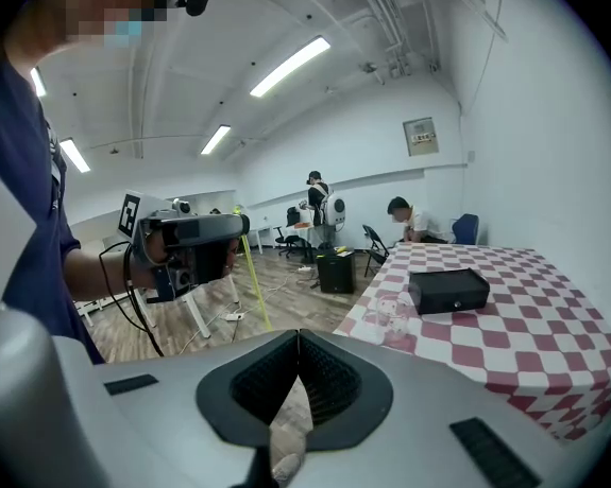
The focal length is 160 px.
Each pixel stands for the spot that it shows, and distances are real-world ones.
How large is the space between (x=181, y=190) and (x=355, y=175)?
14.634 ft

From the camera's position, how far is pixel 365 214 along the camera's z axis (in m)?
2.968

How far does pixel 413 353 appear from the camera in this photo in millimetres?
296

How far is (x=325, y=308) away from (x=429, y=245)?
122.3 centimetres

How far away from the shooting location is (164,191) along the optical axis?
335.8 cm

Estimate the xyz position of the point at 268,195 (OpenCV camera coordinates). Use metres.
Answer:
(-1.038, -1.368, 4.374)

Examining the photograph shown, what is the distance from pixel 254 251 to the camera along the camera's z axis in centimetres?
493.7

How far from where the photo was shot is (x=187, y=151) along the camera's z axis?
3633 millimetres

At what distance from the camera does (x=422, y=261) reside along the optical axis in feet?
2.484

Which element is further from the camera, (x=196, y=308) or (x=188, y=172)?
(x=188, y=172)

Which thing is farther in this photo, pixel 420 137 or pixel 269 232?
pixel 269 232

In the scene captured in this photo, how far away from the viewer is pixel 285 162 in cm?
364.8

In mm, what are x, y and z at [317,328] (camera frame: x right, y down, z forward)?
(116, 809, 1426)

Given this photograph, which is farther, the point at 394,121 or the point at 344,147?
the point at 344,147

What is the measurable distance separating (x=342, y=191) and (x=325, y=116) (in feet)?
5.079

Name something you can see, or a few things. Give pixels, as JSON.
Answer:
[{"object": "stick", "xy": [261, 301]}]

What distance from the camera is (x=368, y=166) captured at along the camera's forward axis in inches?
101.92

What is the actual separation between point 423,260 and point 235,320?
1911 millimetres
